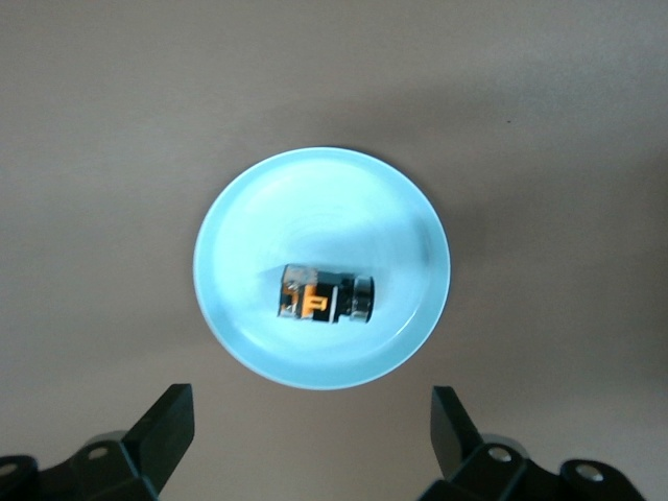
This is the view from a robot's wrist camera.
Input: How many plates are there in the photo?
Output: One
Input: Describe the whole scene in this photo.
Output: A round, light blue plate rests on a plain grey-brown surface, with a small black, clear and orange component lying on it. Two black gripper fingers reach in from the bottom corners of the picture.
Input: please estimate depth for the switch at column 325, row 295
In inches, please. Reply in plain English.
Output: The camera sees the switch at column 325, row 295 at a depth of 10.9 inches.
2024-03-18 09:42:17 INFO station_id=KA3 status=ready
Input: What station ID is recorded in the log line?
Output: The station ID recorded is KA3.
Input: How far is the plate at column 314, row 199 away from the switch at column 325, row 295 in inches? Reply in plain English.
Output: The distance separating the plate at column 314, row 199 and the switch at column 325, row 295 is roughly 2.7 inches.
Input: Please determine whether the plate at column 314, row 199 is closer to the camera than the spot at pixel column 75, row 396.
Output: yes
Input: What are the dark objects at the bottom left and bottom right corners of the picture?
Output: Black gripper fingers
